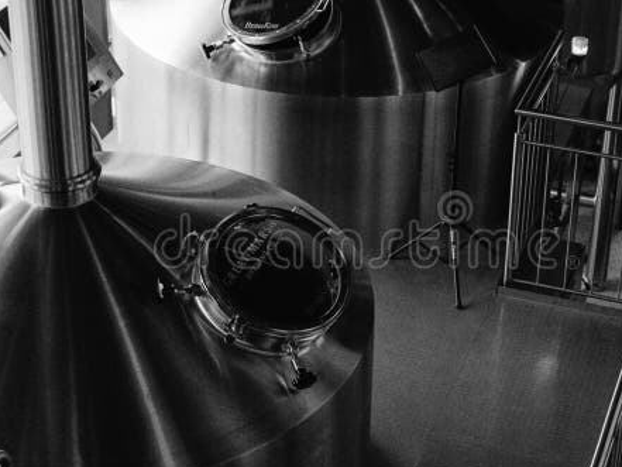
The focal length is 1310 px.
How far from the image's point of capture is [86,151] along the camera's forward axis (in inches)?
165

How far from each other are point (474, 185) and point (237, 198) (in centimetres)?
199

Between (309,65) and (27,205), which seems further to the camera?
(309,65)

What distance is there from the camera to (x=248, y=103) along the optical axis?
6094 mm

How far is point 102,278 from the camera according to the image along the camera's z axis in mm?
4063

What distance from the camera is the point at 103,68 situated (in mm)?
4926

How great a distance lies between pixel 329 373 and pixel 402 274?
2.25 m

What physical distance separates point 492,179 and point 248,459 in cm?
299

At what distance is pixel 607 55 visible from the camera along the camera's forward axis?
30.6 ft

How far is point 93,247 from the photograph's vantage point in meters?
4.13

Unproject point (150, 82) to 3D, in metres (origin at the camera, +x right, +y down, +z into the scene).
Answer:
(-0.78, -0.73, 6.41)

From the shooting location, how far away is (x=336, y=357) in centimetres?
431

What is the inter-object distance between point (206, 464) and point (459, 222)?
2965mm

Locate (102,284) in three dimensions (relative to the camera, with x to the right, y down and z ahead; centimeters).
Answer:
(-64, 16, 405)

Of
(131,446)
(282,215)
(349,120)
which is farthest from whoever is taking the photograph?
(349,120)

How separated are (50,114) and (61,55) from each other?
185 millimetres

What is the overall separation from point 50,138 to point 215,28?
2367mm

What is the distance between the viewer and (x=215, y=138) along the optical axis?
20.6 ft

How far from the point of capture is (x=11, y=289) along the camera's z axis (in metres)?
3.99

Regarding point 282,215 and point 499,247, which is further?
point 499,247

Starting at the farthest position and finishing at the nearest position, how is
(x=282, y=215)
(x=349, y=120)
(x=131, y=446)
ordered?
(x=349, y=120)
(x=282, y=215)
(x=131, y=446)

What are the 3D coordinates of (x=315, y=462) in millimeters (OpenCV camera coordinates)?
(14, 725, 4174)

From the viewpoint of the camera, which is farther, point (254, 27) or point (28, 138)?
point (254, 27)
